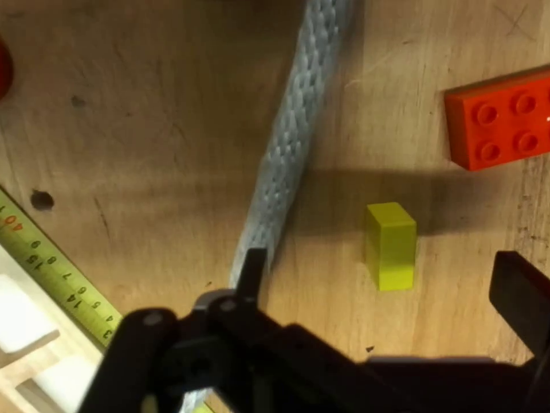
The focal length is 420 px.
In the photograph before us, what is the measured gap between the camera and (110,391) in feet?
0.28

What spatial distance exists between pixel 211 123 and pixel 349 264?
0.10 m

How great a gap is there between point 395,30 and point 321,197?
3.11 inches

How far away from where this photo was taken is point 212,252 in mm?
206

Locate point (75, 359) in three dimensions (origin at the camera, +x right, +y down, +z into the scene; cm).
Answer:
(-10.0, 7.7, 21.8)

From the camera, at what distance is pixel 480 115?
0.547 feet

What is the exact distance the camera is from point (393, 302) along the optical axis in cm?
21.9

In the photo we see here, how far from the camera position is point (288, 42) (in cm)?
17.5

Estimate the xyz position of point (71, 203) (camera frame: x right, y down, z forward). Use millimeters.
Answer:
(-92, -1, 197)

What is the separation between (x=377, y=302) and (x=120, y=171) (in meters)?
0.14

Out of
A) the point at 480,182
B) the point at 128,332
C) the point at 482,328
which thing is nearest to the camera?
the point at 128,332

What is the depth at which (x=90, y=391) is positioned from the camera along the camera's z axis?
0.09 meters

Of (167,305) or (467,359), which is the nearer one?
(467,359)

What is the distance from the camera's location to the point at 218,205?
198 millimetres

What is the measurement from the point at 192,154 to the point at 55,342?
0.365 ft

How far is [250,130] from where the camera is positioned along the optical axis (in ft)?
0.61
